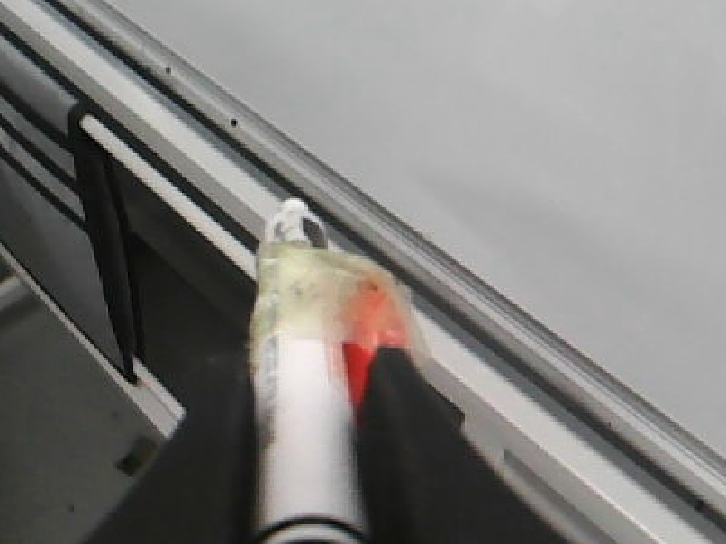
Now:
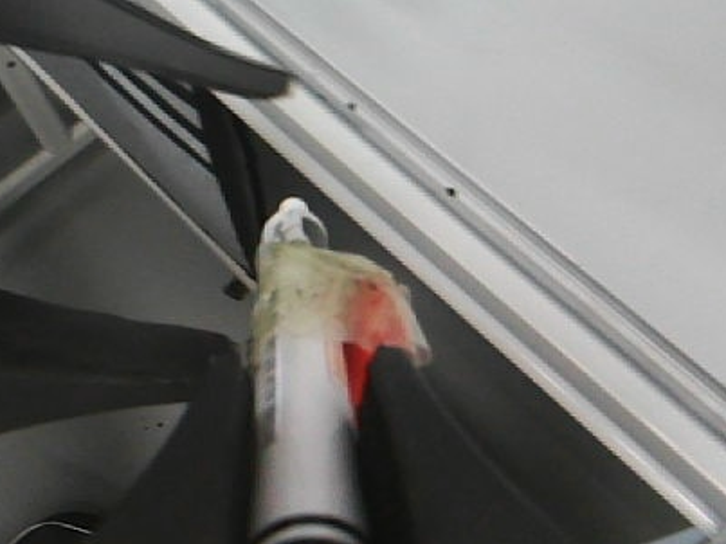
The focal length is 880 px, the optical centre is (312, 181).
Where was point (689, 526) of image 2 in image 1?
hidden
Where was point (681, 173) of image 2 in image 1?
[350, 20]
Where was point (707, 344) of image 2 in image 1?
[402, 194]
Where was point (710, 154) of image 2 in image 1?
out of view
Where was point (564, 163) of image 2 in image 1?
[292, 51]
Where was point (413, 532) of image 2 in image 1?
on the gripper
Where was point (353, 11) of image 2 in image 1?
out of view
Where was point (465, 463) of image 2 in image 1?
on the gripper
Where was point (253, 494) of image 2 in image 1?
on the gripper
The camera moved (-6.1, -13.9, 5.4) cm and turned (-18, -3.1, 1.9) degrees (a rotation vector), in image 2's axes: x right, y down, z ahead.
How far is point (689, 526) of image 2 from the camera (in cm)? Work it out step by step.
Match in image 1: hidden, so can't triangulate
Depth by eye ≈ 35.0 cm
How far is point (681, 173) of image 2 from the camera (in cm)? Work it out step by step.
Match in image 1: (350, 20)
Lens distortion: small
With the camera's turn undone = (350, 20) rotated by (18, 3.1, -1.9) degrees = (395, -298)
Shift in y = -298 − 173 = -471 px
Pixels from centre = -298 − 181 = -479 px
Depth = (focal length × move down − pixels from centre × move ahead) / shift = (880 × (-13.9) − (-479) × 5.4) / (-471) = (-12232 − (-2586.6)) / (-471) = -9645.4 / (-471) = 20.5 cm
